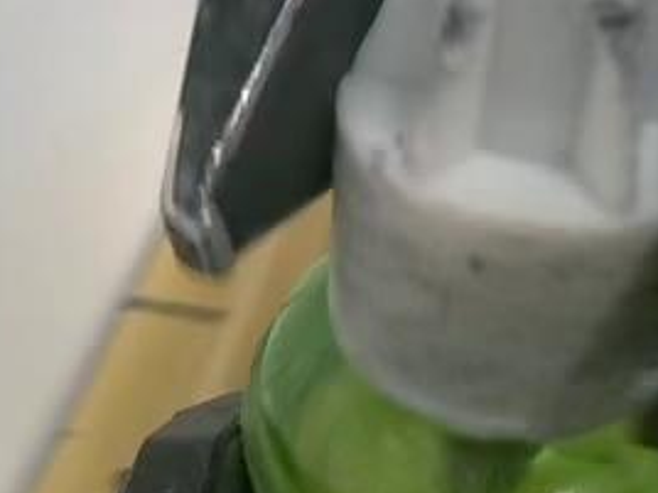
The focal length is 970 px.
From where this photo was taken, how far away is the spot at (526, 168)? Use cm. Roughly is fine.
6

camera to the spot at (232, 77) distance pls
Use cm. Roughly is fine.
6

Say how far the spot at (526, 168) is from the spot at (602, 315). Use cm. Roughly is fine.
1

Using depth, how far is the spot at (396, 457) from the spot at (232, 77)? Use cm. Roughly is fine.
3

Along the viewing direction, how far away is the spot at (283, 479)? Use cm. Roughly is fine.
7

Range to the spot at (602, 315)? Use cm. Roughly is fine.
6

The spot at (470, 116): more than 8.5 cm from the lens or not? True or false?
false

How far is the spot at (396, 457) from where the picture was taken? Use cm. Roughly is fine.
7

